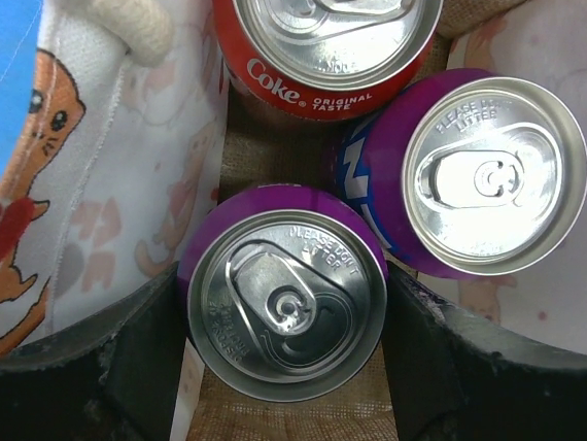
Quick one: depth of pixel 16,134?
0.19 metres
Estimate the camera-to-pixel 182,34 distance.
0.11 metres
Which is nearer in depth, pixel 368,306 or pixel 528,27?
pixel 368,306
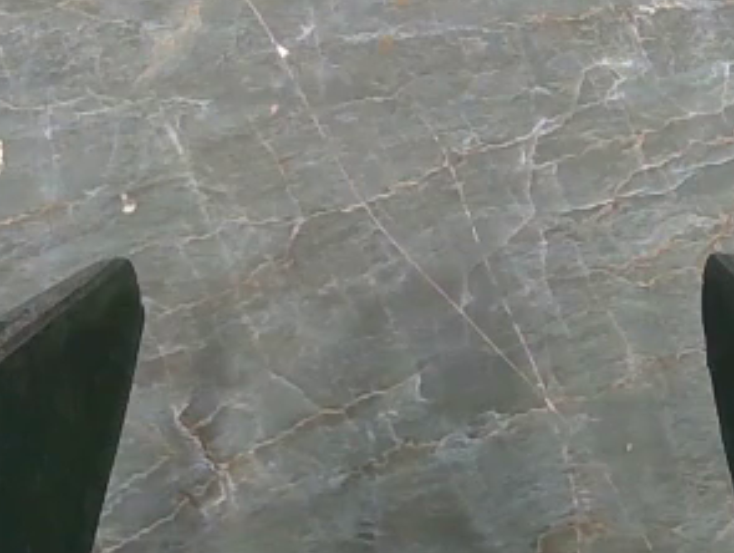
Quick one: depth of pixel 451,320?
0.21 metres
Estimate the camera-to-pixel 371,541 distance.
0.19 metres
